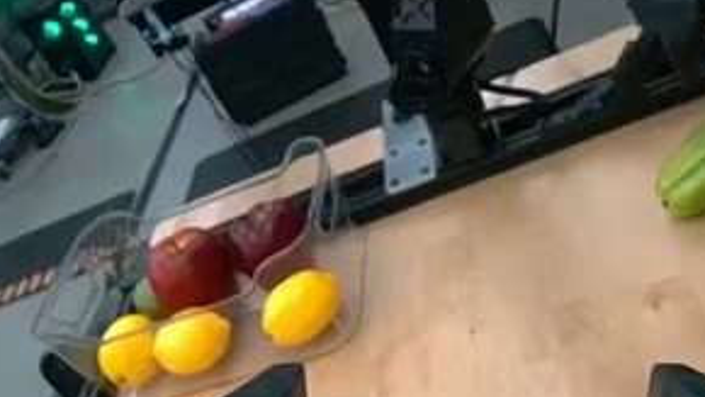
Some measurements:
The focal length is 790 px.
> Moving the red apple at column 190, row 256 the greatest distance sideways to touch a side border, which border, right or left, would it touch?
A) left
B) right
B) right
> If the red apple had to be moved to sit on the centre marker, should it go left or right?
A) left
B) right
B) right
